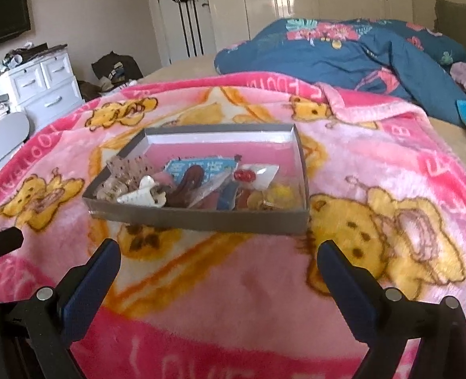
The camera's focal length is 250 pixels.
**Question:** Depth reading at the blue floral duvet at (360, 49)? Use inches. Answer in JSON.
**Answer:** {"value_in": 20.6}

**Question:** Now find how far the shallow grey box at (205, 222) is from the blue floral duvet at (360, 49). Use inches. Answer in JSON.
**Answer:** {"value_in": 24.4}

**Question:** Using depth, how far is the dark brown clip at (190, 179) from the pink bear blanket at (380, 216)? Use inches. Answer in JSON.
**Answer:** {"value_in": 10.8}

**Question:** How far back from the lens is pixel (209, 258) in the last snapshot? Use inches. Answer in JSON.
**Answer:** {"value_in": 10.2}

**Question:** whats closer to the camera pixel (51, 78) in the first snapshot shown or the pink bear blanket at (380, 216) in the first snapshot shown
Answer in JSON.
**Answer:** {"value": "pink bear blanket at (380, 216) in the first snapshot shown"}

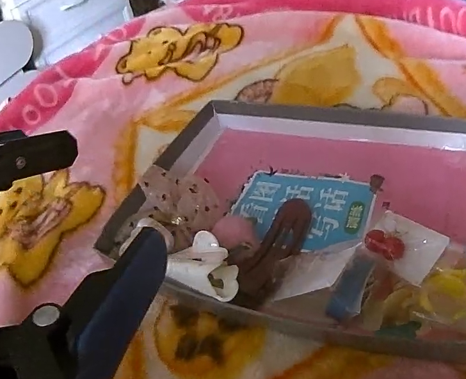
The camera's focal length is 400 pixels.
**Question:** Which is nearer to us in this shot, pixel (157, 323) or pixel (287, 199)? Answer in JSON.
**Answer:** {"value": "pixel (157, 323)"}

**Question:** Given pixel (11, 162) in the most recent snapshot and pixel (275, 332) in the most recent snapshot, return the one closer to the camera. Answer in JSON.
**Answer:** {"value": "pixel (11, 162) in the most recent snapshot"}

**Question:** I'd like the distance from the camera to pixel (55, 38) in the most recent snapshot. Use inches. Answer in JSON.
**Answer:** {"value_in": 53.0}

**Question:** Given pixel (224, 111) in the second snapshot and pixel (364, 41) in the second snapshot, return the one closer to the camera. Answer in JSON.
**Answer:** {"value": "pixel (224, 111) in the second snapshot"}

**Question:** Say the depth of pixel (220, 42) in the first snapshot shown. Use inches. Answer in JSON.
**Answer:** {"value_in": 94.7}

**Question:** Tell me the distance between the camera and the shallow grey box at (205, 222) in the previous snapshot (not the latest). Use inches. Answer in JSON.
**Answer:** {"value_in": 11.1}

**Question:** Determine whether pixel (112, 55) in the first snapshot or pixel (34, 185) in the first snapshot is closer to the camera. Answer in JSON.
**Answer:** {"value": "pixel (34, 185) in the first snapshot"}

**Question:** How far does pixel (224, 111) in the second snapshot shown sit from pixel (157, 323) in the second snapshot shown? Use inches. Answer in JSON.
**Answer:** {"value_in": 10.1}

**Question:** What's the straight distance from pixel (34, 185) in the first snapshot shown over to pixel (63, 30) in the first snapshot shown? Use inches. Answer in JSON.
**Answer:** {"value_in": 77.2}

